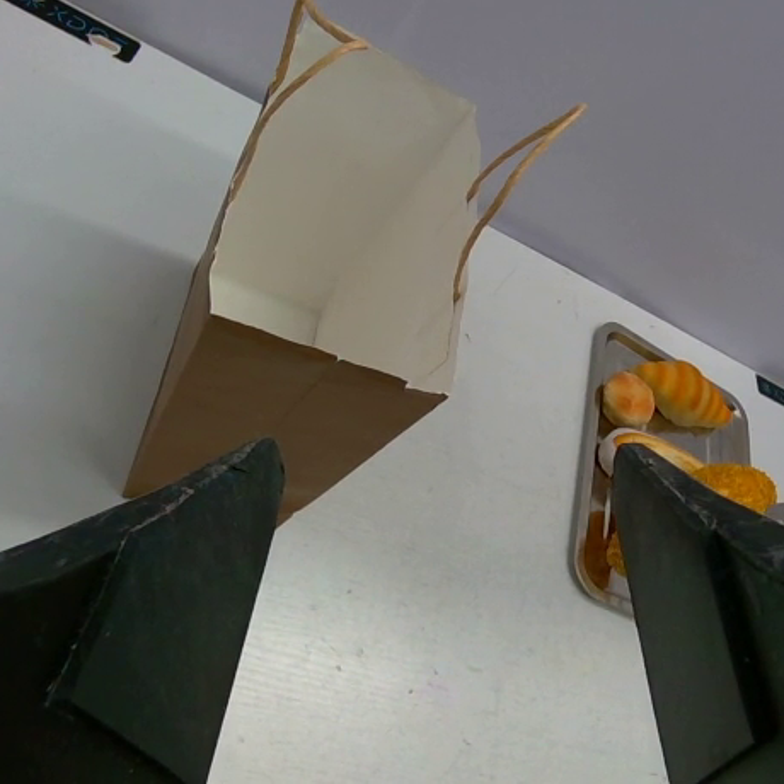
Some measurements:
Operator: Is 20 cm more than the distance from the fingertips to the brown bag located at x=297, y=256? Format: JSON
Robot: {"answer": false}
